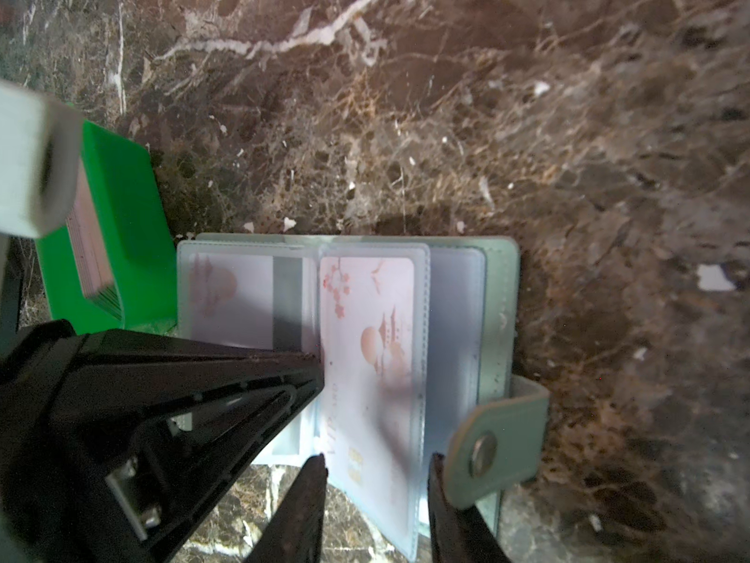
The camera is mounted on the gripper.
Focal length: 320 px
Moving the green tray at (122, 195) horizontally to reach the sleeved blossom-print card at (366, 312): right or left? right
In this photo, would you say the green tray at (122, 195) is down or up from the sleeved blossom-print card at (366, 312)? up
